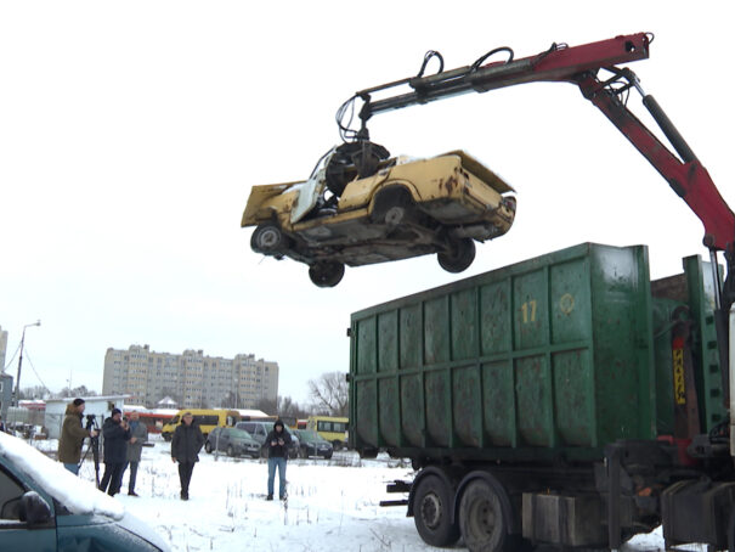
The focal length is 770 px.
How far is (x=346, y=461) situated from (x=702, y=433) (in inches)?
954

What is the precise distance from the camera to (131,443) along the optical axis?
13565mm

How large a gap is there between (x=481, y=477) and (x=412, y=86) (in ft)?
16.1

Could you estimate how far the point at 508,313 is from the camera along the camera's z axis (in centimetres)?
836

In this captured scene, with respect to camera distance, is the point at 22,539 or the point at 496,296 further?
the point at 496,296

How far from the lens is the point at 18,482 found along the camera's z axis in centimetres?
359

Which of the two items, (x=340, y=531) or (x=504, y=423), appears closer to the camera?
(x=504, y=423)

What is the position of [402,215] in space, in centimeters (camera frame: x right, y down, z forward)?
(38, -65, 830)

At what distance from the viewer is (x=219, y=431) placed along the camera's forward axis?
1329 inches

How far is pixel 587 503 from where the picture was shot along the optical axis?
7506mm

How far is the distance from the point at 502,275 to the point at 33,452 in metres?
5.72

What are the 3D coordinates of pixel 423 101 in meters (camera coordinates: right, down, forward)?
(0.72, -2.24, 9.84)

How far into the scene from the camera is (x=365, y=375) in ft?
36.8

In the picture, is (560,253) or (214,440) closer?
(560,253)

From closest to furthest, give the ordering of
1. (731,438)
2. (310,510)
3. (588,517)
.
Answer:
1. (731,438)
2. (588,517)
3. (310,510)

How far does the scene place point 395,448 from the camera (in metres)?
10.7

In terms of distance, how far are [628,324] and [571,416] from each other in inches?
41.5

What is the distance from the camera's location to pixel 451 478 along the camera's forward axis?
946 centimetres

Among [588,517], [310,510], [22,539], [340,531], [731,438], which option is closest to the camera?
[22,539]

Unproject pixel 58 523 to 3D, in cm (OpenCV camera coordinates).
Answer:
(-140, 113, 358)

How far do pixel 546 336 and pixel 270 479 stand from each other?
7.03m

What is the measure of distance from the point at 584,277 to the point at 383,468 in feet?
59.9

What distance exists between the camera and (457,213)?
8.44 m
